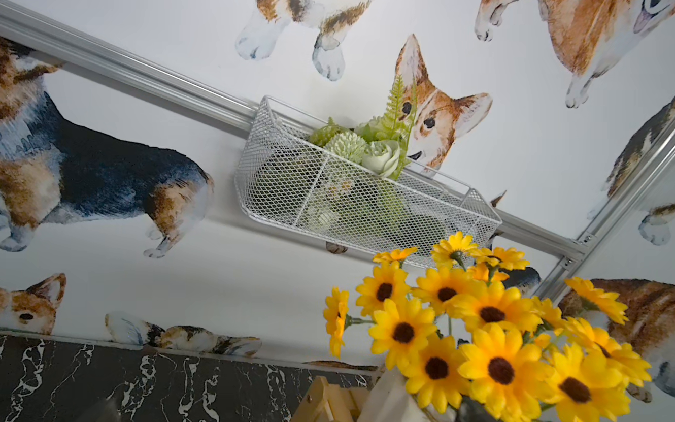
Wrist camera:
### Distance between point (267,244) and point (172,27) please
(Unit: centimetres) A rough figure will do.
33 centimetres

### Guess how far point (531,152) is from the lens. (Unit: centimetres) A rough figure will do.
71 centimetres

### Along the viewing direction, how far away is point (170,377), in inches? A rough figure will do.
21 inches

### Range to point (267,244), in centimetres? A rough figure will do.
58 centimetres

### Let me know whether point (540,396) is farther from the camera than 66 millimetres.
yep

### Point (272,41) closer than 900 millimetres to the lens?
yep

